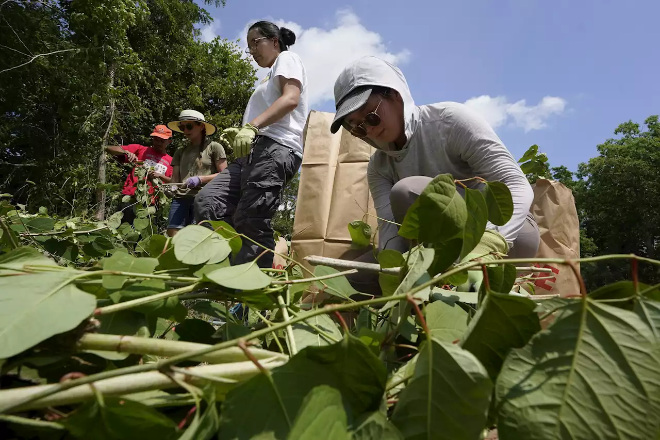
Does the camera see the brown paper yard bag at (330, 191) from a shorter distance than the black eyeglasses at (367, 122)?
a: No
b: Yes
a
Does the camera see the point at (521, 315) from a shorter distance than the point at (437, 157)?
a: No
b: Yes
b
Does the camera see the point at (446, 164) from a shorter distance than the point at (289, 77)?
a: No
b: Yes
b
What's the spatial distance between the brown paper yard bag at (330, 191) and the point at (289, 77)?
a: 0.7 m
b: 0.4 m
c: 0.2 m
a
